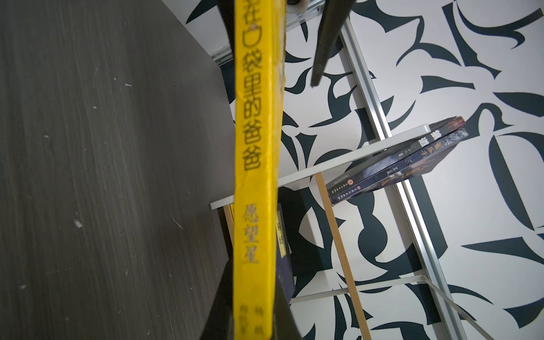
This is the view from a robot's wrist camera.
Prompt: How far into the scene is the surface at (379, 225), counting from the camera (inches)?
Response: It's about 21.0 in away.

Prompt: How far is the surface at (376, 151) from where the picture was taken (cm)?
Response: Estimated at 27.8 cm.

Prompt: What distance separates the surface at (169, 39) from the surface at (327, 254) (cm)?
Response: About 63.9 cm, straight-line.

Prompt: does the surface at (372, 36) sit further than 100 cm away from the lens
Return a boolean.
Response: false

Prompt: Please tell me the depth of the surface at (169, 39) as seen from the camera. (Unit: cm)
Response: About 38.6 cm from the camera.

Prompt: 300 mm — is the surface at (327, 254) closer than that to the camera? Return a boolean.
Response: false

